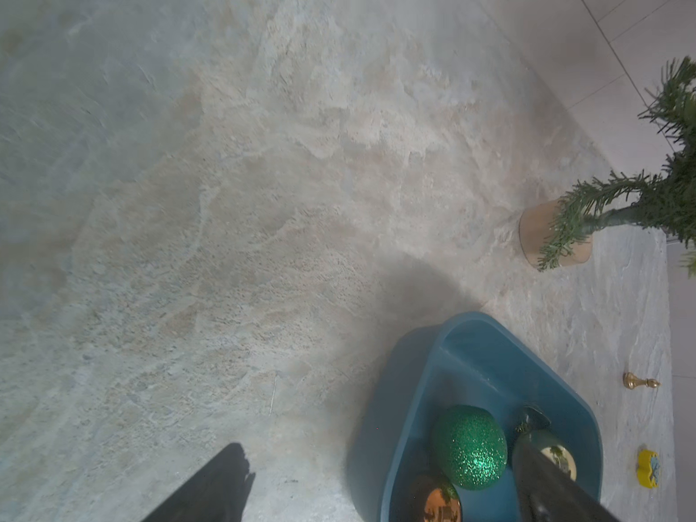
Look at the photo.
[request] Which way should the wrist camera pan, left or right, to push the glittery green bauble out of the image soonest?
(A) right (B) left
[reply] B
[request] If I push the glittery green bauble from its right side, will it move away from the centre or toward the centre of the photo?
(A) toward the centre (B) away from the centre
[reply] A
